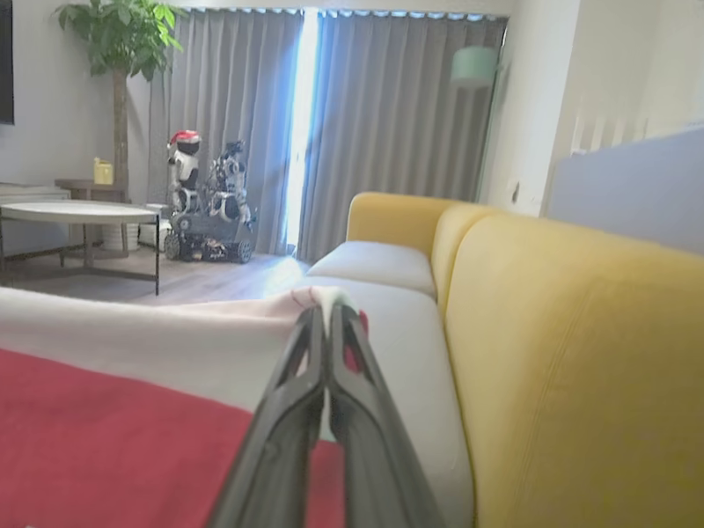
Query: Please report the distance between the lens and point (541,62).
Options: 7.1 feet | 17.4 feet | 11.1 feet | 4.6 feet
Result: 7.1 feet
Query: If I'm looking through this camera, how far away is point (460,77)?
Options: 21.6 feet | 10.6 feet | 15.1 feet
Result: 10.6 feet
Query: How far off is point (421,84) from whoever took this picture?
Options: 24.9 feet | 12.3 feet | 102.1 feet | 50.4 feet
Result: 12.3 feet
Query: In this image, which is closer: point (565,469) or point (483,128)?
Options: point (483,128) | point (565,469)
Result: point (565,469)
